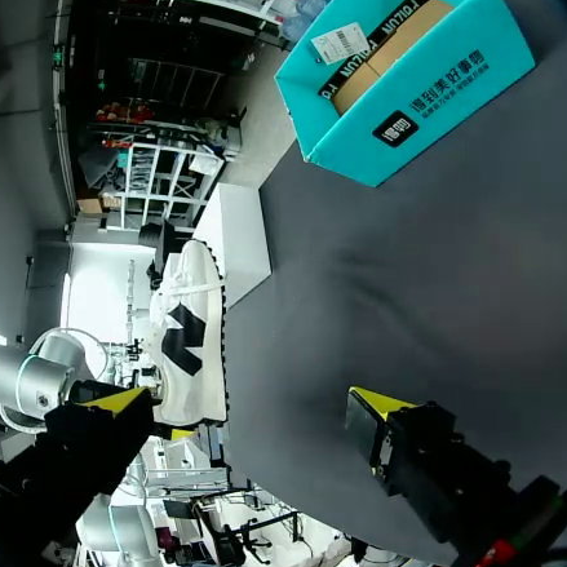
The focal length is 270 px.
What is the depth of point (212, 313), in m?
0.37
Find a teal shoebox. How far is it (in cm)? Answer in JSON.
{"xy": [390, 118], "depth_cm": 26.7}
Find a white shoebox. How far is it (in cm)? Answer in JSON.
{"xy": [229, 226], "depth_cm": 74.4}
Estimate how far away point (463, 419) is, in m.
0.25
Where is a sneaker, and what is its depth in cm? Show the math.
Location: (184, 344)
Endpoints: (151, 334), (221, 332)
Size in the image = √((221 - 151)² + (334 - 332)²) = 70 px
Actual size ≈ 10.0 cm
Depth = focal length · actual size / size in the image = 270 · 10.0 / 70 = 38.6 cm
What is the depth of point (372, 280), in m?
0.43
